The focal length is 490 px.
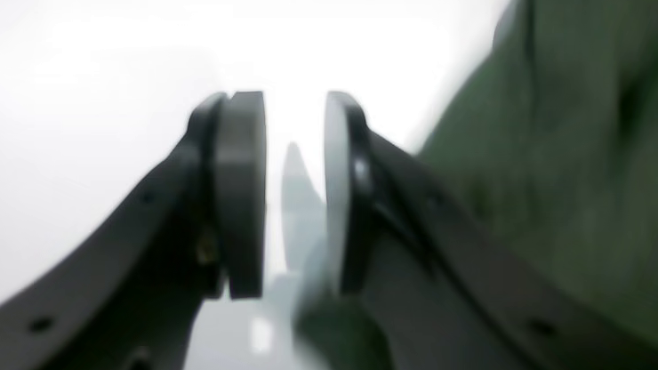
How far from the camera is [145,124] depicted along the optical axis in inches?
7.56

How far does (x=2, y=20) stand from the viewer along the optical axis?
0.625 ft

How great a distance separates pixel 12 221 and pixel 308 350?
130 millimetres

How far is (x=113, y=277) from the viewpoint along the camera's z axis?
0.064 m

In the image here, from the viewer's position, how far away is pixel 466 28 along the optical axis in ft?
0.615

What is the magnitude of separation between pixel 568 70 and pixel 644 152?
4.3cm

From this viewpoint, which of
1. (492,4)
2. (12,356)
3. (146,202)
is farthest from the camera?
(492,4)

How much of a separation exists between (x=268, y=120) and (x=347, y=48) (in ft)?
0.138

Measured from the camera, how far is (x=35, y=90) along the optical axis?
0.192 metres

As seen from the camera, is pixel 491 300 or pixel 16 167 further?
pixel 16 167

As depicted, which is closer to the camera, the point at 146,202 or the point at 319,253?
the point at 146,202

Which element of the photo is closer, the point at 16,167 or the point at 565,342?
the point at 565,342

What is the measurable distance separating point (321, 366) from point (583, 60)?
0.508ft

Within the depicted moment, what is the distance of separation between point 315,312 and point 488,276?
0.447ft

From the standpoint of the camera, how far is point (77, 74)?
0.628 ft

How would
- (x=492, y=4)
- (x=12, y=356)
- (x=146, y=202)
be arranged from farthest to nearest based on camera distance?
(x=492, y=4), (x=146, y=202), (x=12, y=356)

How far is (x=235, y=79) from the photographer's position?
0.191 metres

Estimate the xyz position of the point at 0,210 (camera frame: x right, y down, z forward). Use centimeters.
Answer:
(-13.3, 1.0, 19.5)

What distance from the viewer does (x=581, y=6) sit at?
18.4cm

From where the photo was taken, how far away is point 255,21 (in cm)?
18.9

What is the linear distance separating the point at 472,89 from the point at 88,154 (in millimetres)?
154

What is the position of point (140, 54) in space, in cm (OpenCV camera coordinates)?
(-7.5, -5.2, 19.1)

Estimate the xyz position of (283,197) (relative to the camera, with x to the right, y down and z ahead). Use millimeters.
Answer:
(-18, 4, 192)
